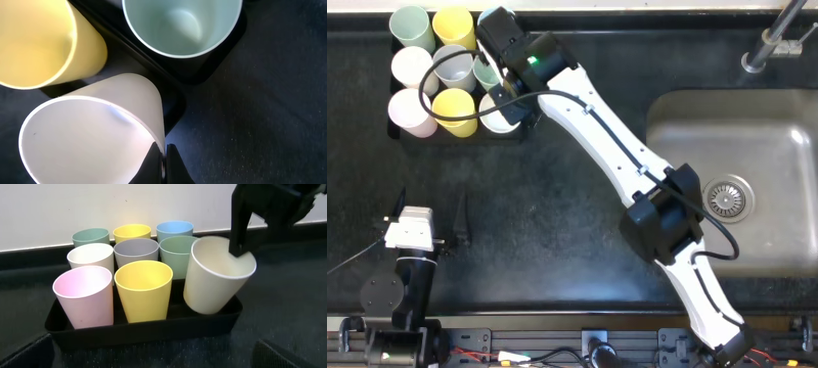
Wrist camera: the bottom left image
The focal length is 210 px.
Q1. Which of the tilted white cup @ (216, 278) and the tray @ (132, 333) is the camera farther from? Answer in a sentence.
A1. The tray is further away.

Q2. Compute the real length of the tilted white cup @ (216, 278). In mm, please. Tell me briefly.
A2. Around 97 mm, longest side.

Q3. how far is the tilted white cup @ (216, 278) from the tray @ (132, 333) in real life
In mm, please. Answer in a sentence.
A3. It comes to 125 mm.

